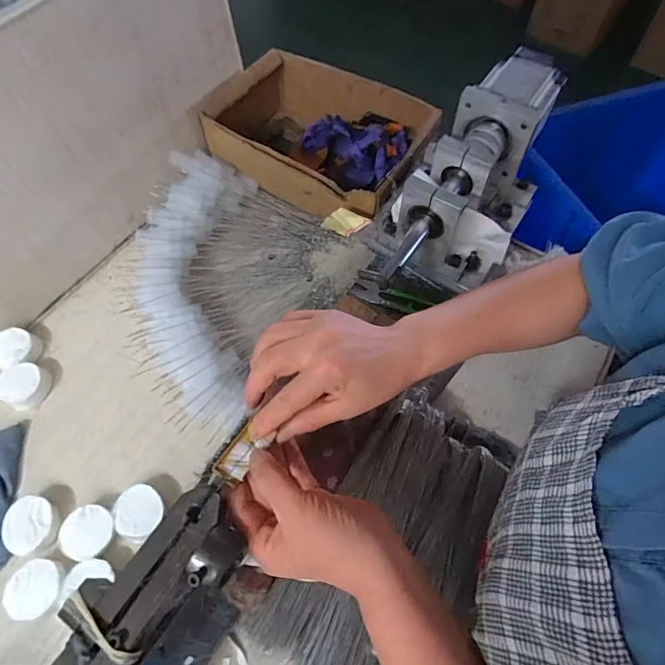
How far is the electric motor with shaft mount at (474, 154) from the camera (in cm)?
51.0
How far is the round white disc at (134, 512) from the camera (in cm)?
44.4
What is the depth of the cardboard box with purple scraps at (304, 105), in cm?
64.5
